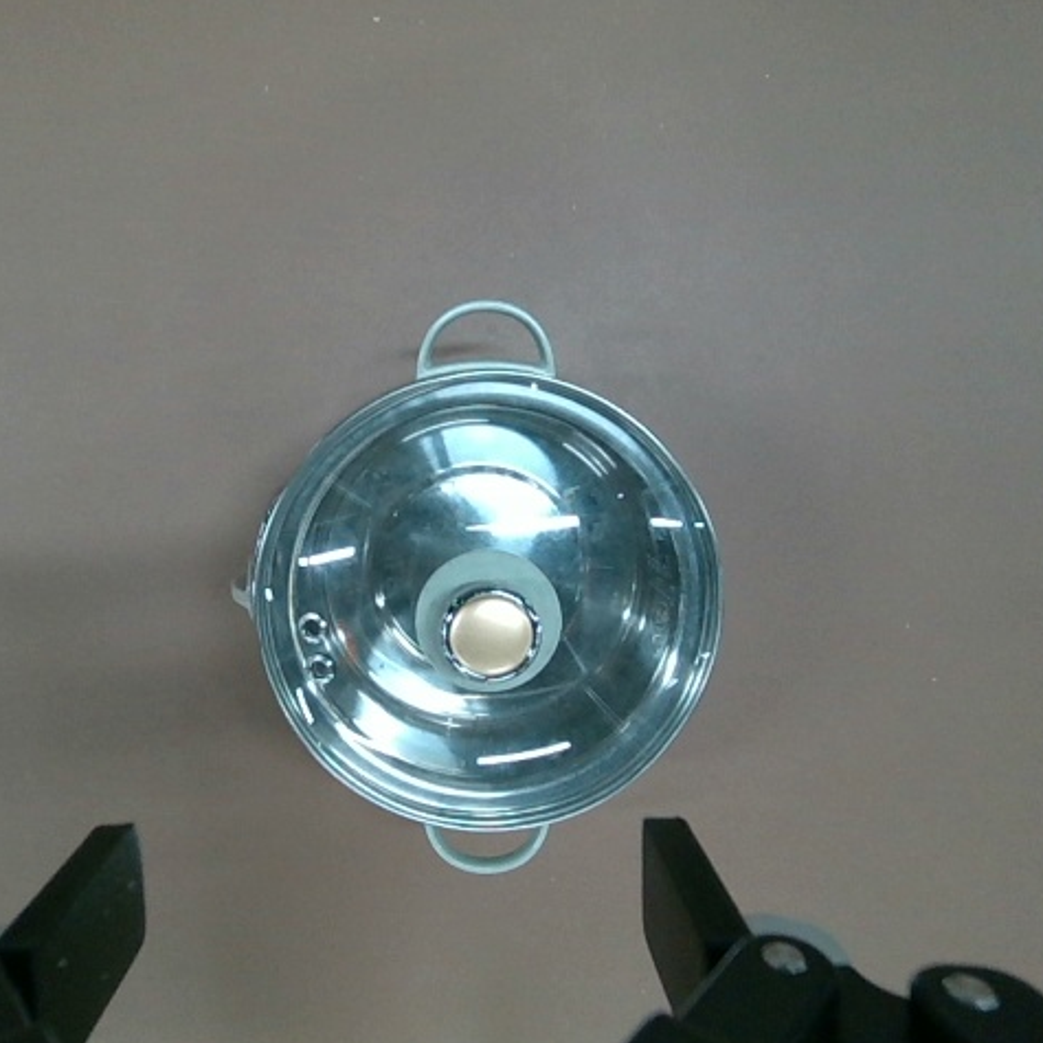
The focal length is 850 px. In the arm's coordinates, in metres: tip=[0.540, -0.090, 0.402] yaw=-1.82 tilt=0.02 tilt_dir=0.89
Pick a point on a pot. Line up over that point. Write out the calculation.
Pot: pixel (479, 589)
Where the gripper would land: (432, 598)
Gap right in the picture: about 0.022 m
Gap up in the picture: about 0.007 m
Picture right, in the arm's axes = (cos(yaw), sin(yaw)) = (cos(-1.82), sin(-1.82)) = (-0.247, -0.969)
Picture up, in the arm's axes = (-sin(yaw), cos(yaw)) = (0.969, -0.247)
Move = gap right * picture right + gap up * picture up = 0.022 * (-0.247, -0.969) + 0.007 * (0.969, -0.247) = (0.001, -0.023) m
New position = tip + move = (0.540, -0.090) + (0.001, -0.023) = (0.541, -0.113) m
Distance to move = sqrt(0.001^2 + (-0.023)^2) = 0.023 m
Already lined up (within 0.02 m)? 0.023 >= 0.02, so no
